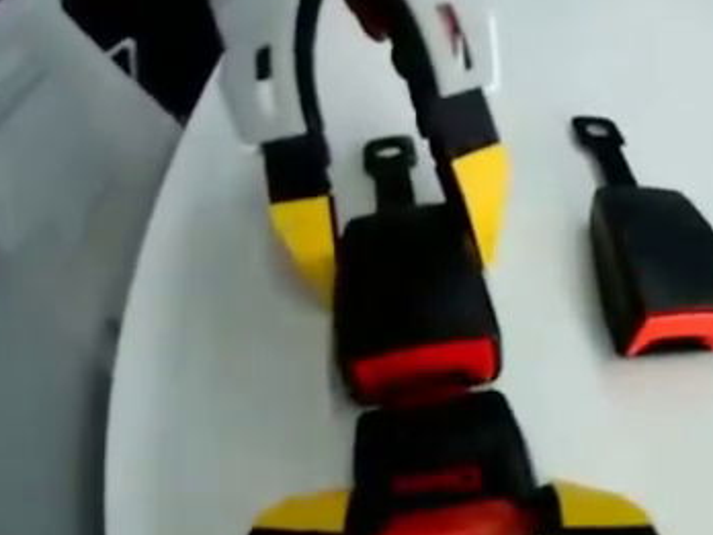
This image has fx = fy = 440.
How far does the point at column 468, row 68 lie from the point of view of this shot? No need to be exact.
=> 6 in.
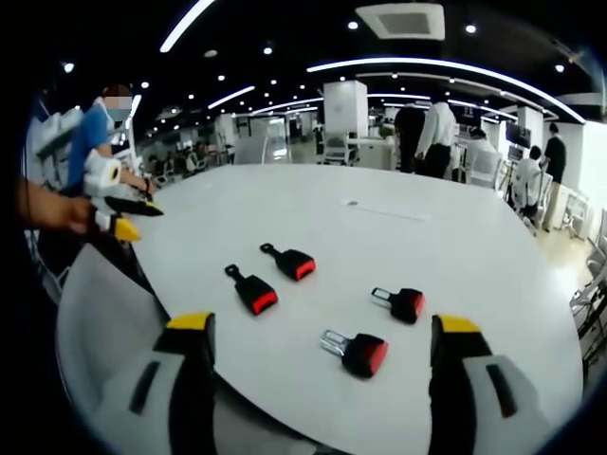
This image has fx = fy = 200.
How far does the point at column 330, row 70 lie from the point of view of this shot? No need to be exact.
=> 150 in.
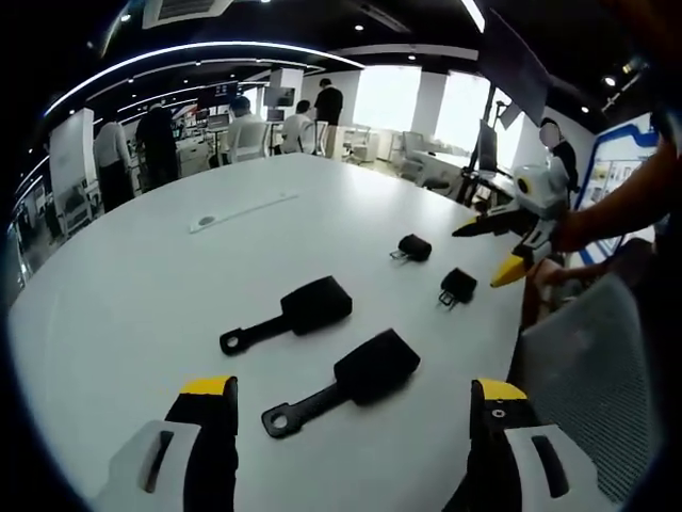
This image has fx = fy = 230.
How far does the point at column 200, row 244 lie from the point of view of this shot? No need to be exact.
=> 14 in.
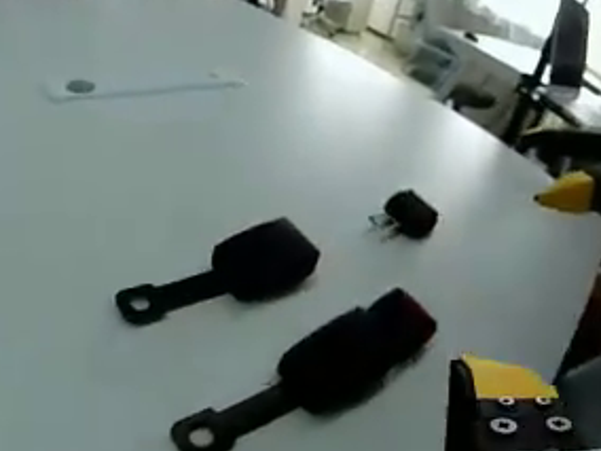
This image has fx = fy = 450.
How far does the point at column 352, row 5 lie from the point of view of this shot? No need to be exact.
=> 177 in.
